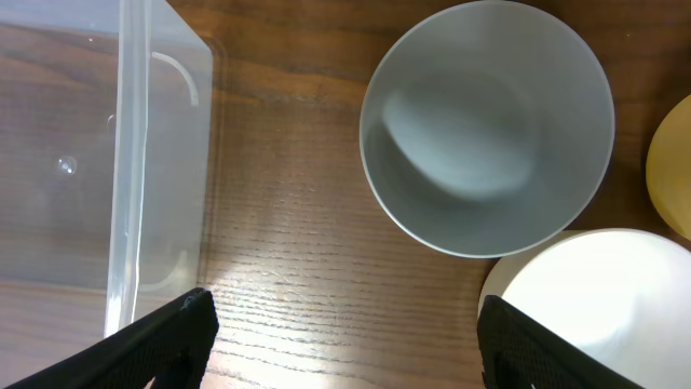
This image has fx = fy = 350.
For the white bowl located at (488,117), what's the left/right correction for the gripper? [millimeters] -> 87 millimeters right.
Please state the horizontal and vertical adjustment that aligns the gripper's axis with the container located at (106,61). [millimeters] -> Go 143 millimeters left and 57 millimeters up.
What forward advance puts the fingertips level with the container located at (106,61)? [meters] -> Something like 0.149 meters.
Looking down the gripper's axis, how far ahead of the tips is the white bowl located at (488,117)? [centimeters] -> Looks like 13.8 centimeters.
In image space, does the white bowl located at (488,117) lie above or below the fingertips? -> The white bowl located at (488,117) appears above the fingertips in the image.
